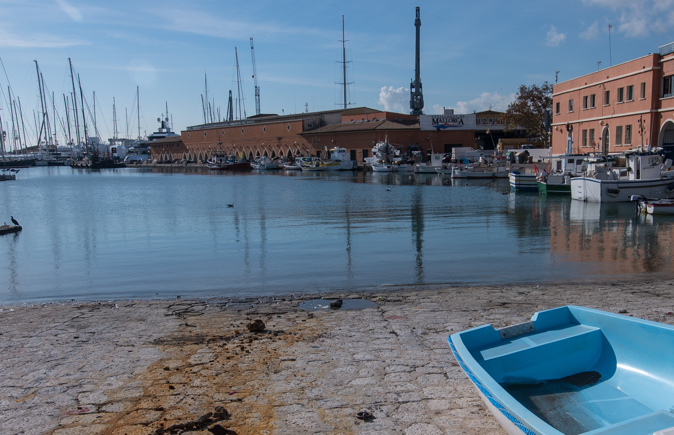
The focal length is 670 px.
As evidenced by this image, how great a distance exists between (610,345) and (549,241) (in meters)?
14.8

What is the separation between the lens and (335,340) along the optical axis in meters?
6.69

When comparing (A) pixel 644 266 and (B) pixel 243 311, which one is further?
(A) pixel 644 266

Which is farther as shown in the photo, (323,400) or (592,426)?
(323,400)

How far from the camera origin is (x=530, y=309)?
793 cm

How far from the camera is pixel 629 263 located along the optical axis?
14158 mm

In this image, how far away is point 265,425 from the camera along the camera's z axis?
4.39 meters

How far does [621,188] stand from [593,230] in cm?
717

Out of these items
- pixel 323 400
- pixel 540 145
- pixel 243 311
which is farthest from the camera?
pixel 540 145

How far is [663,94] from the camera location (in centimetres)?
4256

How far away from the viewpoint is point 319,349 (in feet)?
20.7

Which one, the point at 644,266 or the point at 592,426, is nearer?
the point at 592,426

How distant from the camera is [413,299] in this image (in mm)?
9071

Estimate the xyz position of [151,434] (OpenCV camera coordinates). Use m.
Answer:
(-1.18, 1.41, 4.30)

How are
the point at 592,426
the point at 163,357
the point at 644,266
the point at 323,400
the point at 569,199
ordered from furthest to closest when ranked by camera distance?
the point at 569,199 > the point at 644,266 > the point at 163,357 > the point at 323,400 > the point at 592,426

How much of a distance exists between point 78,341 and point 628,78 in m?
46.6

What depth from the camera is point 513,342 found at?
4519mm

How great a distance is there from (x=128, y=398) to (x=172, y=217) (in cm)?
2452

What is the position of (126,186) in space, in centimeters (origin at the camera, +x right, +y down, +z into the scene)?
(-1696, -218, 5761)

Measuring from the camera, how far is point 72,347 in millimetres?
6782

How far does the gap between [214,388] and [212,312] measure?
3.42 m

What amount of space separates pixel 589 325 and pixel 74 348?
16.0ft

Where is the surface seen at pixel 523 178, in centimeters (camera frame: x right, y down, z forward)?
(1074, -211, 3783)
